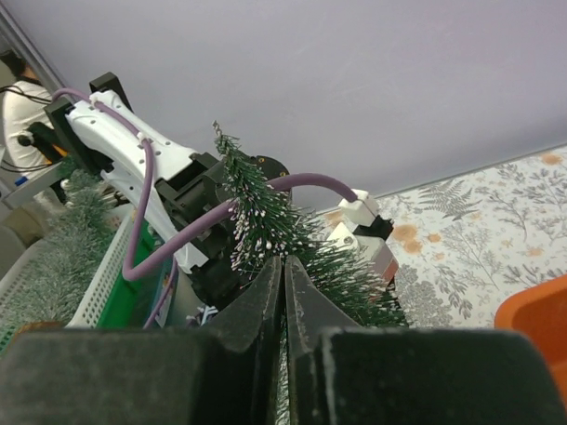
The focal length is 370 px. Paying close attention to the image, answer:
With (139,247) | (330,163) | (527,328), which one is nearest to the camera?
(527,328)

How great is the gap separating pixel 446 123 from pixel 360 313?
70.1 cm

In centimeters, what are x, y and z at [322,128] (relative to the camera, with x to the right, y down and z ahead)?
(8.1, -17.6, 76.8)

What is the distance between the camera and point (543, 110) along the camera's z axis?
0.710m

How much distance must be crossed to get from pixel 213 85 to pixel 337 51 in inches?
9.84

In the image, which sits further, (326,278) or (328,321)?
(326,278)

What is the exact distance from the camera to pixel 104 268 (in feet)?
1.896

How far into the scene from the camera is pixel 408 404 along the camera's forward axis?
29mm

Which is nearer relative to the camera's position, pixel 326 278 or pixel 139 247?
pixel 326 278

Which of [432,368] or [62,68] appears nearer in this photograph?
[432,368]

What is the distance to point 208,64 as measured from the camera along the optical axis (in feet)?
2.308

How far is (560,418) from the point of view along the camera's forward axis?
2.9 centimetres

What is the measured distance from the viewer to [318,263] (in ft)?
0.510

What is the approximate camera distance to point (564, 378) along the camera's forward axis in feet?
1.266

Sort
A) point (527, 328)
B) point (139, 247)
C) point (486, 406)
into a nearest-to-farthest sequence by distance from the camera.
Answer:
point (486, 406) < point (527, 328) < point (139, 247)

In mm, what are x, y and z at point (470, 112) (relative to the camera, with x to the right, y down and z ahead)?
(375, -201, 722)

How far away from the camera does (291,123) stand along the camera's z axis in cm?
76.6

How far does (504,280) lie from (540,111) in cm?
41.0

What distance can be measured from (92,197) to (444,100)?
726 mm

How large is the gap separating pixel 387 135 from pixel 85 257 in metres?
0.632

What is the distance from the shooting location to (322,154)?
2.638 feet

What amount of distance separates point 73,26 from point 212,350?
2.723 feet

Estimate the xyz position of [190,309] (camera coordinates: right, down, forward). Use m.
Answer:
(-0.184, 0.191, 0.716)
